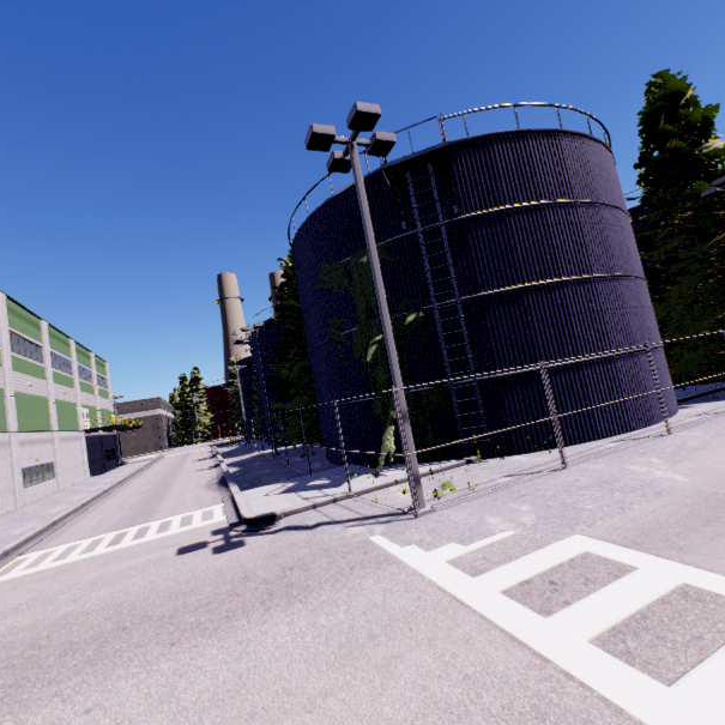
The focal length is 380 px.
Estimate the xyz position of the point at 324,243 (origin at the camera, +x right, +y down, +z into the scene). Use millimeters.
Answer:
(-1797, -5612, 18027)

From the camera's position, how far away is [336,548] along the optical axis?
333 inches

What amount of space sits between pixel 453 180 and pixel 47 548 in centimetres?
1995

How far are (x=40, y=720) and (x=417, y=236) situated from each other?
15394 mm

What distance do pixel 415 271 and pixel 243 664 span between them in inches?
522

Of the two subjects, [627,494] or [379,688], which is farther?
[627,494]

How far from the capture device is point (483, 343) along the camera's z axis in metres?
14.4

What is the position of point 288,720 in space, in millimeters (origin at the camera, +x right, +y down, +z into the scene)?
(-763, 3680, 3956)

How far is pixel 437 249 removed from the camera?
14943 millimetres

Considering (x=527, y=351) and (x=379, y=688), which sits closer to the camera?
(x=379, y=688)

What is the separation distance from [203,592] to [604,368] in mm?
14668

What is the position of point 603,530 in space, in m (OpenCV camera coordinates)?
(4.37, 3.03, 6.96)

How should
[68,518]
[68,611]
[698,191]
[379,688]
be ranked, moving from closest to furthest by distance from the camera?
[379,688], [68,611], [68,518], [698,191]

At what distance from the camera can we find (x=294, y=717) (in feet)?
13.1

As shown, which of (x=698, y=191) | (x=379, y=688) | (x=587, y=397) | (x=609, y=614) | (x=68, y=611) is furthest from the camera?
(x=698, y=191)

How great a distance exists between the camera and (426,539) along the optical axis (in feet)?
26.2

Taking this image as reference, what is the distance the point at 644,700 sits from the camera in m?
3.46

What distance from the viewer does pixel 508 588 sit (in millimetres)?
5630

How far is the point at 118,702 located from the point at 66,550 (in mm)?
10480

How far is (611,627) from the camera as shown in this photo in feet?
14.6

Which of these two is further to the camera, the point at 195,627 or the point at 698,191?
the point at 698,191

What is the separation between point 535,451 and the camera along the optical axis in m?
13.9

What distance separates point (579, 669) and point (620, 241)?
17.1 meters
